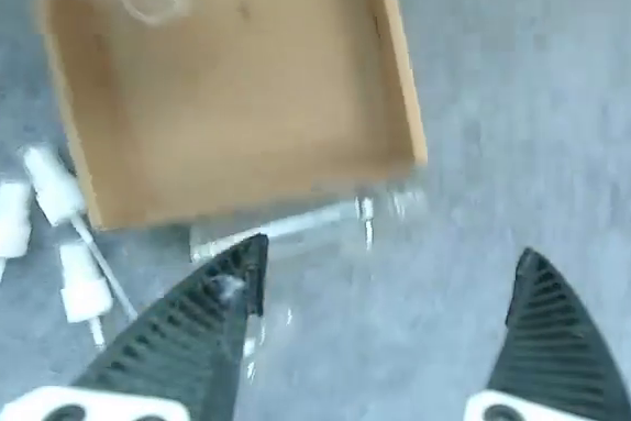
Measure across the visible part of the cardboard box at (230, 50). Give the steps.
Actual size ≈ 15.7 cm
Edges: (55, 83), (400, 19)
Apparent size = √((400 − 55)² + (83 − 19)²) = 351 px
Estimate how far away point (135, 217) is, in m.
0.242
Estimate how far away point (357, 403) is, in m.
0.261
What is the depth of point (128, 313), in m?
0.278
